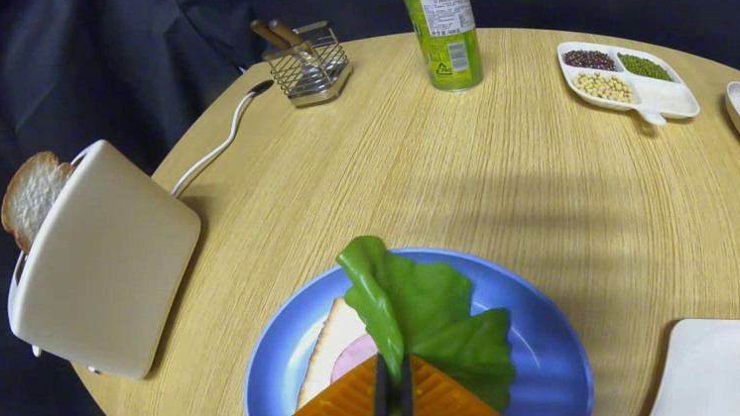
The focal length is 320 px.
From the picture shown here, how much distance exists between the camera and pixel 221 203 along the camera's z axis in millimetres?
361

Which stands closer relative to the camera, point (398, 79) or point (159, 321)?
point (159, 321)

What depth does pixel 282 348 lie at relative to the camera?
0.643 ft

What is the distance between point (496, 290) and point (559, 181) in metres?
0.13

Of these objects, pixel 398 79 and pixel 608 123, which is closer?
pixel 608 123

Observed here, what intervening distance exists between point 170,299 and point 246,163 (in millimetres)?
212

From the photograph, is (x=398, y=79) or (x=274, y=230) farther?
(x=398, y=79)

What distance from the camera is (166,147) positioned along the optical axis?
34.22 inches

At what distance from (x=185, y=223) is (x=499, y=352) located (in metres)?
0.31

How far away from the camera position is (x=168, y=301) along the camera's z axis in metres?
0.27

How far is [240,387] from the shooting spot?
20.9cm

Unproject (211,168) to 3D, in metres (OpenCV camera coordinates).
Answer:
(-0.226, -0.067, 0.424)

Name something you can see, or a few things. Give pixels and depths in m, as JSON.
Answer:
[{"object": "bread", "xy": [327, 346], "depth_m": 0.178}, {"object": "blue plate", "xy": [546, 336], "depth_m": 0.144}, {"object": "leafy greens", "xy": [427, 311], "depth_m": 0.157}]

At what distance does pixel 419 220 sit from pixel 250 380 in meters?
0.18

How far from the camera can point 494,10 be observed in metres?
0.47

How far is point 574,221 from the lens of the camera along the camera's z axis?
204 millimetres

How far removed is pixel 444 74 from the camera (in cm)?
32.5

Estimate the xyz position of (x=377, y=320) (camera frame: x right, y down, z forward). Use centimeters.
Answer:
(0.3, 5.9, 14.2)
